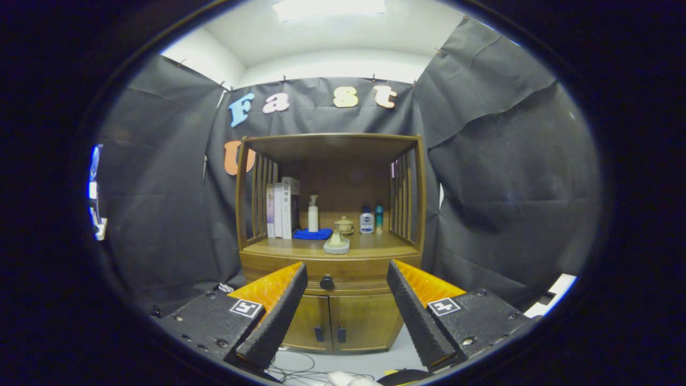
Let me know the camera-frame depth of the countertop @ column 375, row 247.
about 0.535 m

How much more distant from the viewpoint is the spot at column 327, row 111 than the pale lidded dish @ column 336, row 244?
about 0.707 m

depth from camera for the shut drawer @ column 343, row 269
about 0.436 m

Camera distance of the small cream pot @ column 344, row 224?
about 0.718 m

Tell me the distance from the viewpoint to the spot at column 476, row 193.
about 0.700 m

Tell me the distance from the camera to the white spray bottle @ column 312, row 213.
about 0.747 m

